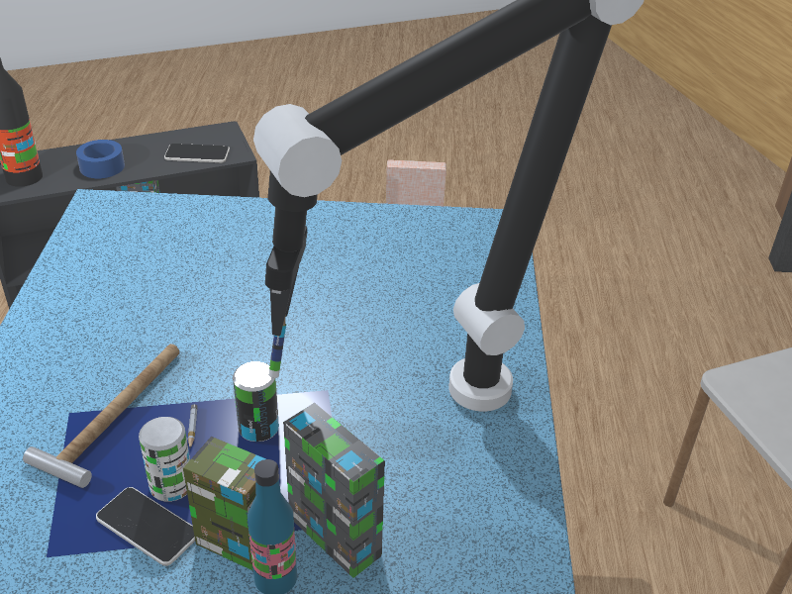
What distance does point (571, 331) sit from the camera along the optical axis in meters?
3.03

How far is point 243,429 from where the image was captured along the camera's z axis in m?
1.49

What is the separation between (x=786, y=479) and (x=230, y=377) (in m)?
1.21

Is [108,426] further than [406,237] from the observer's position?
No

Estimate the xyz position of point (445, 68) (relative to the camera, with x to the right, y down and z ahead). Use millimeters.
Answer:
(62, -282, 1154)

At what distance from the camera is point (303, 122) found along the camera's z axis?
1.13 metres

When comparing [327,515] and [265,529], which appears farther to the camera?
[327,515]

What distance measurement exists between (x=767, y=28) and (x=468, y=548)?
316.2 cm

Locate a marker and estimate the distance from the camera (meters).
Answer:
(277, 353), 1.337 meters

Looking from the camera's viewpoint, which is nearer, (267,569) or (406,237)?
(267,569)

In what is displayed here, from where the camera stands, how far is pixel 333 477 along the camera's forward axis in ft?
4.01

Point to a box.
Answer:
[222,498]

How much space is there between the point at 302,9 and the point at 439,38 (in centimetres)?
71.0

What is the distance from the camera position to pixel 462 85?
1183 millimetres

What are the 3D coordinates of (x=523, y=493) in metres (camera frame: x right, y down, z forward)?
(0.196, 0.303, 1.442)

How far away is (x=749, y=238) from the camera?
347.9 cm

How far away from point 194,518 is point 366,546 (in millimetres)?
245

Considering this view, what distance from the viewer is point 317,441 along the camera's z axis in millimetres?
1237

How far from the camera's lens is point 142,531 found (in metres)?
1.36
